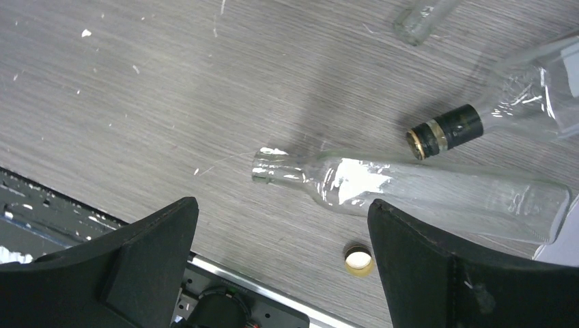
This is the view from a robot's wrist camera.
[INFO] the gold cap at [358, 260]–the spot at [551, 126] distance (millimeters): 194
[INFO] direct distance the spot at [141, 158]–the spot at [302, 121] (millimeters): 187
[INFO] sensor-to-gold cap at [358, 260] distance (millimeters): 303
[INFO] the spot at [295, 187] to the spot at [384, 229] straight line (millimeters): 151
[INFO] distance the spot at [38, 75] to the spot at [144, 144] (millimeters): 143
[INFO] nearer to lens (the spot at [551, 126] / the spot at [38, 75]): spot at [551, 126]
[INFO] farthest of the spot at [384, 229] and the spot at [141, 158]: spot at [141, 158]
[INFO] the spot at [295, 187]-to-spot at [144, 144] depth gap (millimeters): 57
